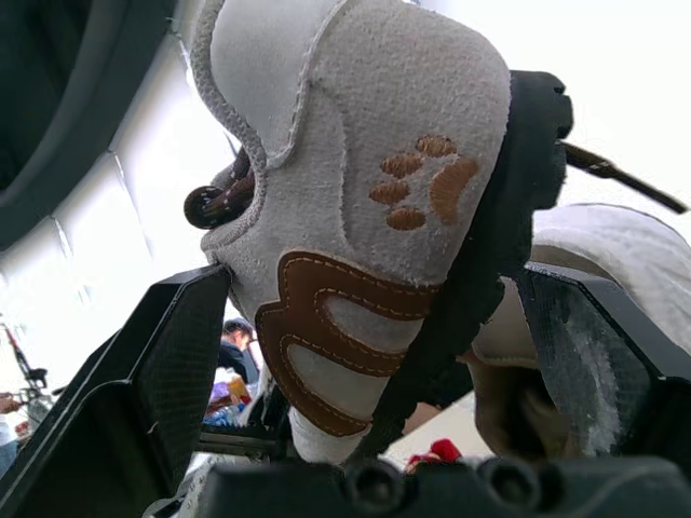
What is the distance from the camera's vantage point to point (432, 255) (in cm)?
8.2

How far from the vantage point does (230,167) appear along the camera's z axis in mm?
118

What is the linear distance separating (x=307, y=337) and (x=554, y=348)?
0.177ft

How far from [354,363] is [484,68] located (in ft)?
0.22

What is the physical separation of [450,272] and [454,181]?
2.0 cm

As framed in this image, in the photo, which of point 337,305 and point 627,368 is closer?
point 627,368

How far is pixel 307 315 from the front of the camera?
97 millimetres

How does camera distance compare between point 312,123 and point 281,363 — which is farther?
point 281,363

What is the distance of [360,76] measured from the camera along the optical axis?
0.246 feet

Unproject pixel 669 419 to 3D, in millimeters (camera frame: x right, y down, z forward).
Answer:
(47, 23, 59)

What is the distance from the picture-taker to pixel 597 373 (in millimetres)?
71

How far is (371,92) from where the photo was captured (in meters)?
0.07

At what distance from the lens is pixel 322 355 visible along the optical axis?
10.1 centimetres

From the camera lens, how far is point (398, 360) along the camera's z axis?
0.324 feet

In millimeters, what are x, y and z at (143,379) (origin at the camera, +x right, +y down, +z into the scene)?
(-30, 17, 62)

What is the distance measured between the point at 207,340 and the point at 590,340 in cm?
7.1

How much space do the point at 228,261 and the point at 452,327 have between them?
2.20 inches

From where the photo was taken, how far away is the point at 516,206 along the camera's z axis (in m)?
0.08

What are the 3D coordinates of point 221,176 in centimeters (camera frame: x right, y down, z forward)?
(-3.4, -2.3, 11.7)

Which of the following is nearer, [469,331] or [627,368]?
[627,368]
